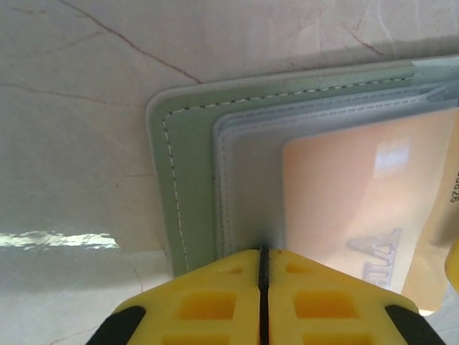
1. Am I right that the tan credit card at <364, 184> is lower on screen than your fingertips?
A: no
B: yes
A
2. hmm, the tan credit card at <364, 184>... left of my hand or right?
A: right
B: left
A
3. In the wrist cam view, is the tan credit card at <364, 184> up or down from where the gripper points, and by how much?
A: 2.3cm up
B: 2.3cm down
A
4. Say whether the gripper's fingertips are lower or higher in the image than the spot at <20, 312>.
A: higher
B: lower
A
